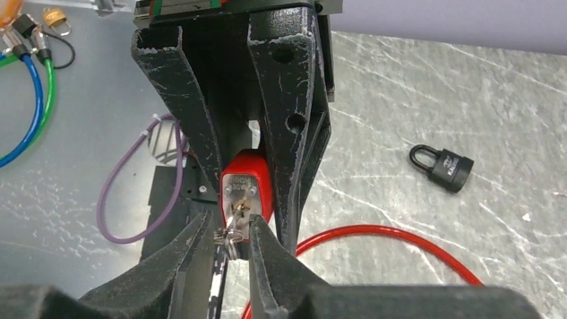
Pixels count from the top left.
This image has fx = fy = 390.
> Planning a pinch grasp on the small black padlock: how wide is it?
52 mm
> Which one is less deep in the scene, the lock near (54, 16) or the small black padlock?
the small black padlock
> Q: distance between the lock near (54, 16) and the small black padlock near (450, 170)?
730 mm
